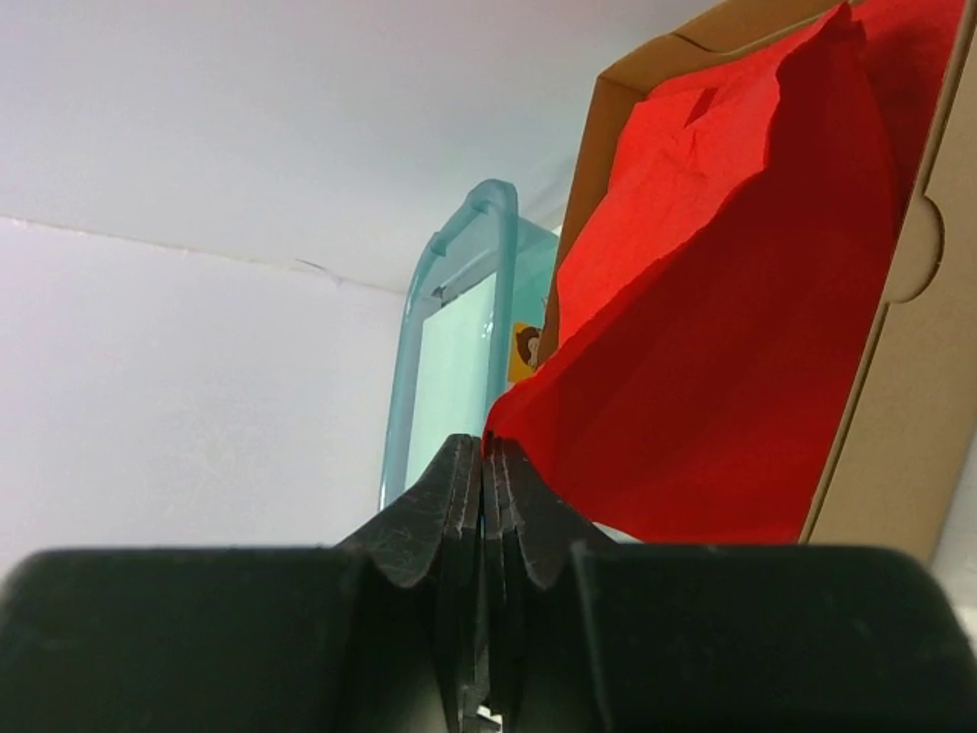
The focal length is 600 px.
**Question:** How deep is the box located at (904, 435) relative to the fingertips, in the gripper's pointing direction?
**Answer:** 0.7 in

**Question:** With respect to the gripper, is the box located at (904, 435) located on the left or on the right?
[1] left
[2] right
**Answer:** [2]

